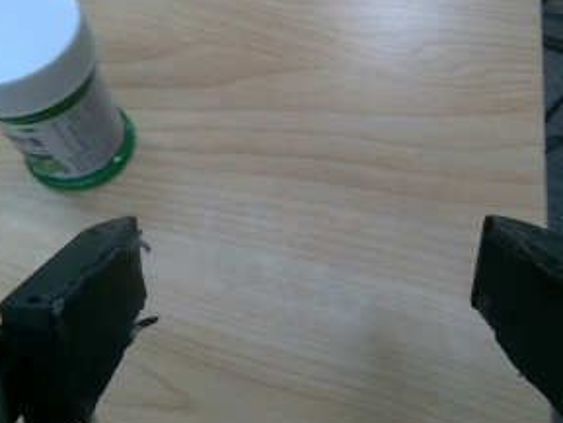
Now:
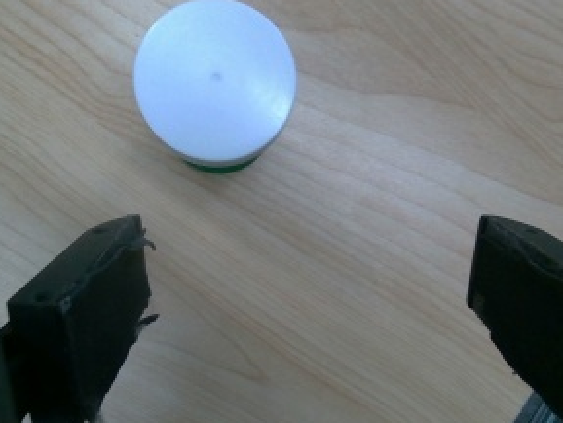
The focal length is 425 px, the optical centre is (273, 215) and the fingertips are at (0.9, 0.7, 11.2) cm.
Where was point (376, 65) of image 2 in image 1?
[221, 63]
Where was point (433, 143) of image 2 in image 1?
[300, 103]
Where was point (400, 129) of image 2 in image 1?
[262, 102]
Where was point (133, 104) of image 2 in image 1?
out of view
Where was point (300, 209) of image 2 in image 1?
[184, 197]
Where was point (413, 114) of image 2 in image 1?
[271, 87]
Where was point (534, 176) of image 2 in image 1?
[414, 100]
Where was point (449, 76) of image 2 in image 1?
[292, 52]
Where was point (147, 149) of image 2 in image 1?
[11, 189]
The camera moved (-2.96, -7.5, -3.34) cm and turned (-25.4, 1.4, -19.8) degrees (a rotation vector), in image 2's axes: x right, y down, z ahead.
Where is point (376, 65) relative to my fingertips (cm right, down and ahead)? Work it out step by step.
Same point in image 1: (221, 63)
Lens distortion: small
Without the rotation = (221, 63) rotated by (25.4, -1.4, 19.8) degrees = (305, -223)
Disparity in y = -223 - 65 = -288 px
Pixels from centre = -223 - 215 = -438 px
Depth = (focal length · move down - pixels from centre · move ahead) / disparity = (425 · (-7.5) - (-438) · (-3.34)) / (-288) = (-3187.5 - 1462.92) / (-288) = -4650.42 / (-288) = 16.1 cm
Right of the camera = (x - centre x) · depth / focal length = (376 - 273) · 16.1 / 425 = 3.9 cm
Down from the camera = (y - centre y) · depth / focal length = (65 - 215) · 16.1 / 425 = -5.7 cm
Offset = (right, down, depth) - fingertips = (3.9, -5.7, 16.1) - (0.9, 0.7, 11.2) = (3.0, -6.4, 4.9) cm
If I closed now, would that point be between the fingertips? no
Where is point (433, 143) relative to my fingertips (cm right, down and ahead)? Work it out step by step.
Same point in image 1: (300, 103)
Lens distortion: small
Without the rotation = (300, 103) rotated by (25.4, -1.4, 19.8) degrees = (379, -118)
Disparity in y = -118 - 143 = -261 px
Pixels from centre = -118 - 215 = -333 px
Depth = (focal length · move down - pixels from centre · move ahead) / disparity = (425 · (-7.5) - (-333) · (-3.34)) / (-261) = (-3187.5 - 1112.22) / (-261) = -4299.72 / (-261) = 16.5 cm
Right of the camera = (x - centre x) · depth / focal length = (433 - 273) · 16.5 / 425 = 6.2 cm
Down from the camera = (y - centre y) · depth / focal length = (143 - 215) · 16.5 / 425 = -2.8 cm
Offset = (right, down, depth) - fingertips = (6.2, -2.8, 16.5) - (0.9, 0.7, 11.2) = (5.3, -3.5, 5.3) cm
If I closed now, would that point be between the fingertips? no
